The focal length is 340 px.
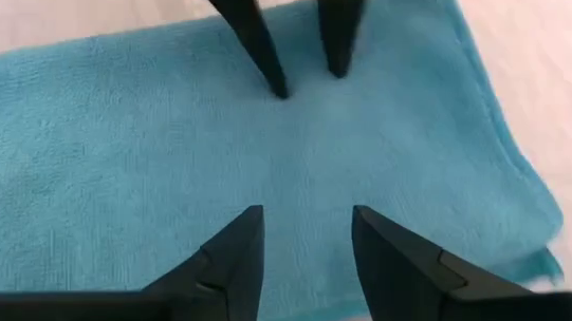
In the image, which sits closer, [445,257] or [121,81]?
[445,257]

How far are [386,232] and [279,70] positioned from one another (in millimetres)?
96

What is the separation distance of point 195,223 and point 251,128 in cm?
4.9

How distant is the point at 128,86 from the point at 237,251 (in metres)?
0.126

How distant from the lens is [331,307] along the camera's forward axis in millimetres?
130

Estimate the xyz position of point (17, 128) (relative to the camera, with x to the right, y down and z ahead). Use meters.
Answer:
(-0.124, -0.015, 0.154)

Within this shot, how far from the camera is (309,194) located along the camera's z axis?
14.5 centimetres

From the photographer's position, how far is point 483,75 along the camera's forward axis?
0.166 metres

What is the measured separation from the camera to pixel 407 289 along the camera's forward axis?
0.071 m

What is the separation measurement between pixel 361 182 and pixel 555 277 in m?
0.084

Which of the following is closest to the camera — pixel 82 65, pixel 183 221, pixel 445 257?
pixel 445 257

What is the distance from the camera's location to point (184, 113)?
158 mm

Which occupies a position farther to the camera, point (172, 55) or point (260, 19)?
point (172, 55)

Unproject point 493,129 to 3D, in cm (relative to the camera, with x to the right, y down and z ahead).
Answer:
(9.4, -1.4, 15.7)

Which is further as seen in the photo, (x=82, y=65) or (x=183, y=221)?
(x=82, y=65)

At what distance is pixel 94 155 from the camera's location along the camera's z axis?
149 mm

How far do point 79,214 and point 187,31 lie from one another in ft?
0.341

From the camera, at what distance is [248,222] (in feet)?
0.294

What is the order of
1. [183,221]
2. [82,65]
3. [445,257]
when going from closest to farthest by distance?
[445,257], [183,221], [82,65]

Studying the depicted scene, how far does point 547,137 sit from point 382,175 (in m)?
0.084

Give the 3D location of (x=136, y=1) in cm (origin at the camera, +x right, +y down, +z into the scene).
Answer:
(-8.3, -8.8, 18.7)

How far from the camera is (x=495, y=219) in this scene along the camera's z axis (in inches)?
5.57

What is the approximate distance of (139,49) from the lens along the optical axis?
174 mm
